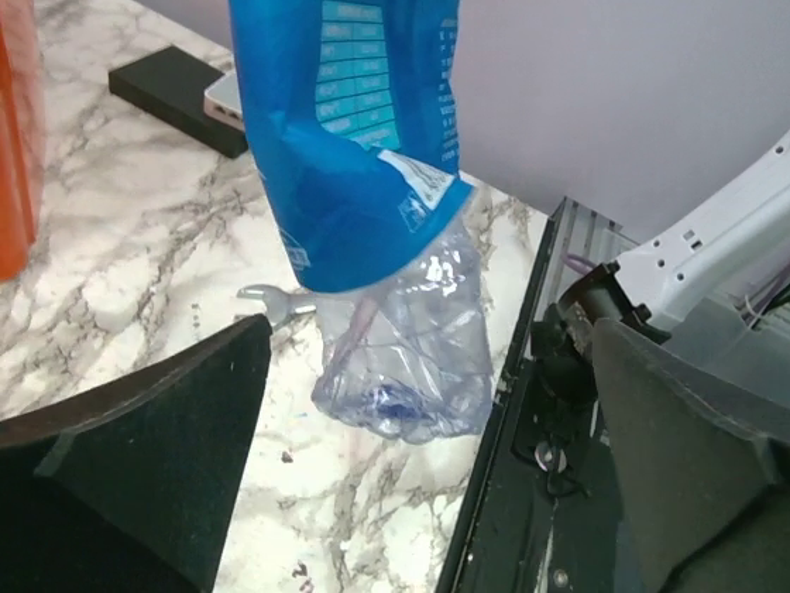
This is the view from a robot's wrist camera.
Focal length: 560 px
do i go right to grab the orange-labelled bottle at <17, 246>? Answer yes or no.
no
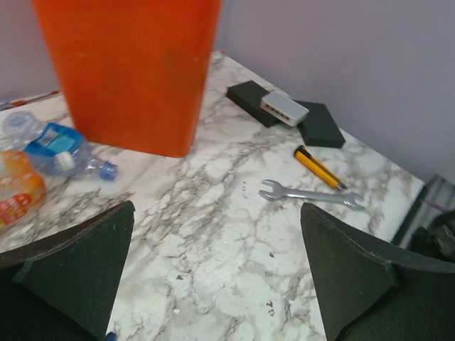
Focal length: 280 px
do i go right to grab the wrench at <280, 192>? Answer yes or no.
yes
